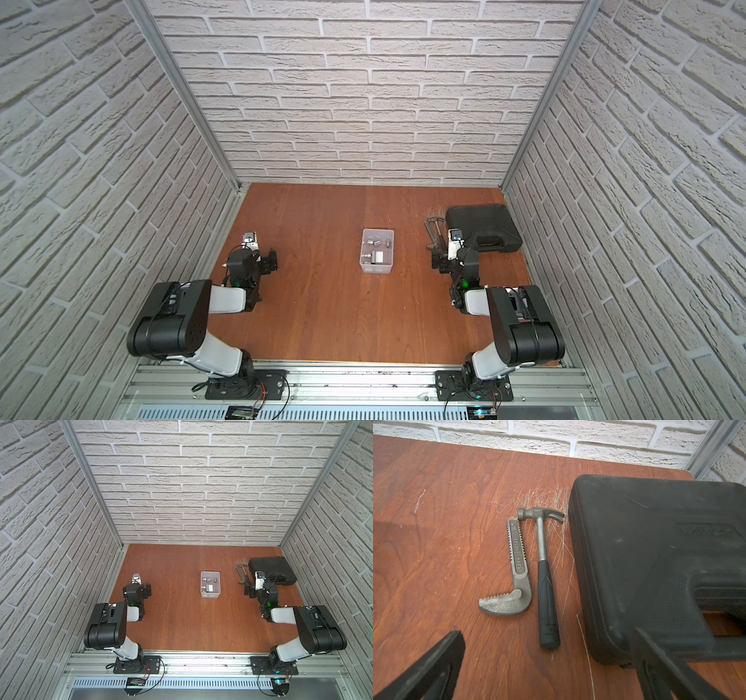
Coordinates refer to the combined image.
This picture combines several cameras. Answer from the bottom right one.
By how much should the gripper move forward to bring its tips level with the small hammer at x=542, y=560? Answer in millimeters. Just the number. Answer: 99
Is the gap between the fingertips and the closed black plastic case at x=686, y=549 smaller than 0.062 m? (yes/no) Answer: No
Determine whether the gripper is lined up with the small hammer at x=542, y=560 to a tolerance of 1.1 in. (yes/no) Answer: Yes
